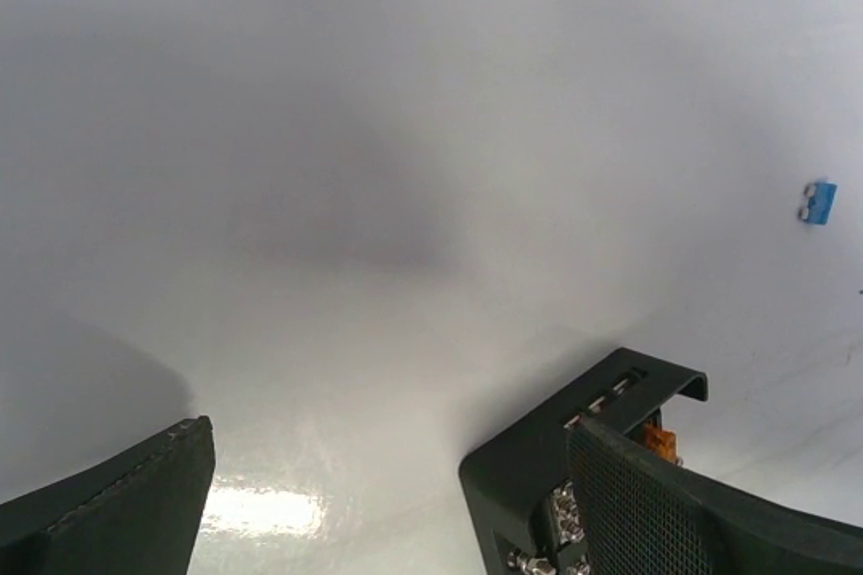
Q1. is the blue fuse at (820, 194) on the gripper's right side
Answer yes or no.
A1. Yes

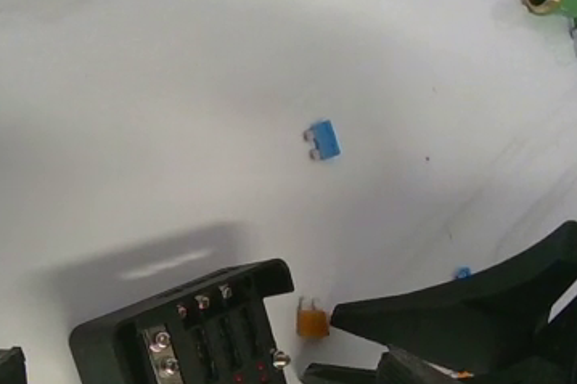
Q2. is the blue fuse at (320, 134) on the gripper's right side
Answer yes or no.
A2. Yes

